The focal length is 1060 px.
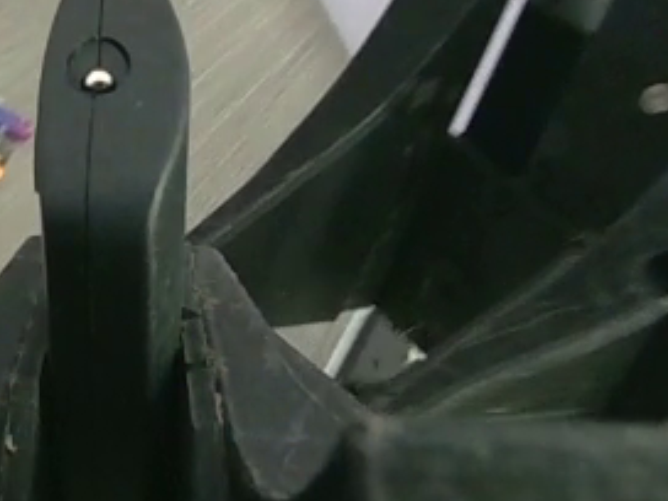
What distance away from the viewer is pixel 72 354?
0.094 m

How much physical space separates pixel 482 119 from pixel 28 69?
12.16 inches

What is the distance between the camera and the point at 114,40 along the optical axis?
0.097 meters

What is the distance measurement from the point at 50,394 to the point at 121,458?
1.0 centimetres

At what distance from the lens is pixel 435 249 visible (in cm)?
26.0

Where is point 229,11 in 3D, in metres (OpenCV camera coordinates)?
(-0.069, -0.156, 0.683)

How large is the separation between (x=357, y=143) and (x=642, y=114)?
0.057 meters

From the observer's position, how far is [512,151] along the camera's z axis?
0.819 ft

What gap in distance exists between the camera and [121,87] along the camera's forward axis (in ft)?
0.309

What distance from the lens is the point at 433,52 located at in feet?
0.760

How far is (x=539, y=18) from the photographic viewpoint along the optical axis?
0.247m

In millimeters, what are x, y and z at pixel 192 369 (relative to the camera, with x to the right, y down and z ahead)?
(-13, 11, 97)

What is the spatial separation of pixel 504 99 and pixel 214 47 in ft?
1.396

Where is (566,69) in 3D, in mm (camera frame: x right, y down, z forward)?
(49, -40, 240)

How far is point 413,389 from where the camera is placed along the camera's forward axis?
0.193m

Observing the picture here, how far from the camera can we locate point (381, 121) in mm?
233
